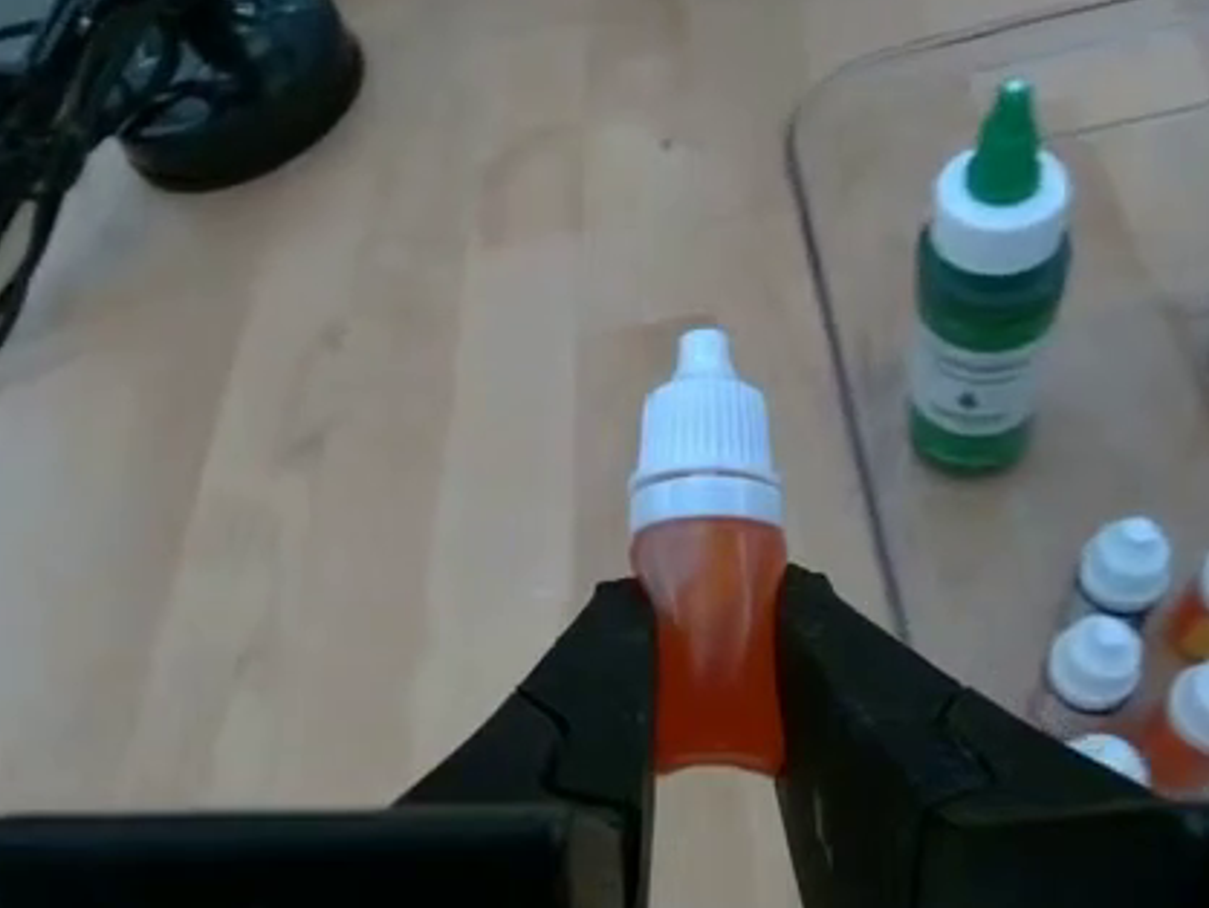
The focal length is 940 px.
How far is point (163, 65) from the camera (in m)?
0.442
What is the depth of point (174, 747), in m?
0.291
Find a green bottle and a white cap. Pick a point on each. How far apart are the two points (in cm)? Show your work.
Green bottle: pixel (996, 235), depth ≈ 20.3 cm
White cap: pixel (707, 475), depth ≈ 11.0 cm
Difference in the image plane ≈ 8.7 cm
Depth difference = 20.3 - 11.0 = 9.3 cm
Distance = √(difference in the image plane² + depth difference²) = √(8.7² + 9.3²) = 12.7 cm
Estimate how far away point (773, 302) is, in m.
0.333
